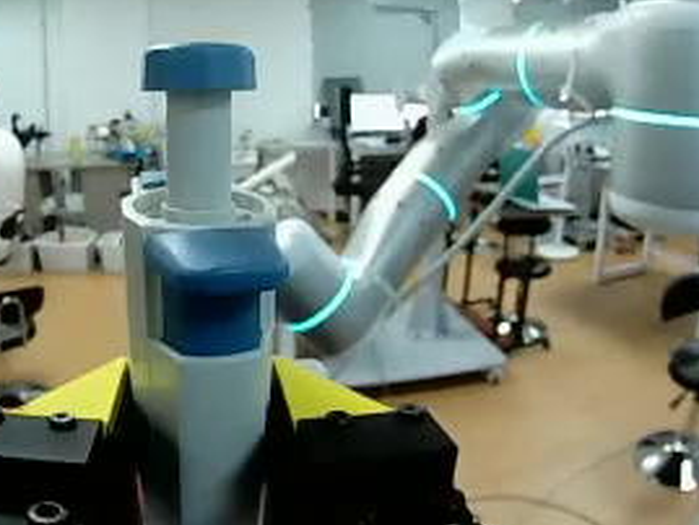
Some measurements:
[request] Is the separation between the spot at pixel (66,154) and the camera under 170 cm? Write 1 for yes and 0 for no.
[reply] 0
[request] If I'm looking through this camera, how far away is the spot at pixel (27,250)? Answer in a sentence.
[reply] The spot at pixel (27,250) sits about 338 cm away.
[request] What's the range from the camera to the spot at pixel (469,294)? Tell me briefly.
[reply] Estimated at 344 cm.
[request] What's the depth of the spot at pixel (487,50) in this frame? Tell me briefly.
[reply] 63 cm or so.
